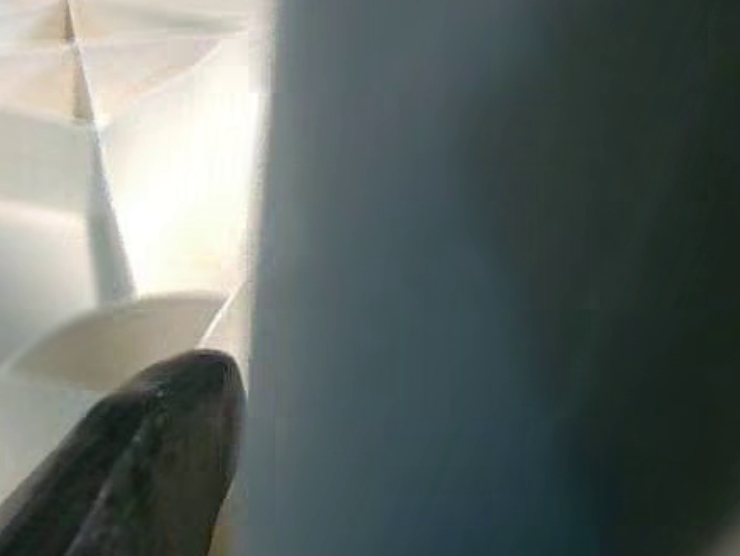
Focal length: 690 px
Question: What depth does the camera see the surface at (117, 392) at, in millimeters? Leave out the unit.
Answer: 82

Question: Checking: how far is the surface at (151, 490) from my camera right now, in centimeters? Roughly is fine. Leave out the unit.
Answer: 7

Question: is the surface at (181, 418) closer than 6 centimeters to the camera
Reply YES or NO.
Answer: NO

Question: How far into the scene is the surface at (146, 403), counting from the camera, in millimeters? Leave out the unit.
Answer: 74

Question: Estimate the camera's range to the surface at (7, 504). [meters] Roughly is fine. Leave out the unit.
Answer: 0.07

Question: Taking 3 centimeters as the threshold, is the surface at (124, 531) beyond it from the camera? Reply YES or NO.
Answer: YES

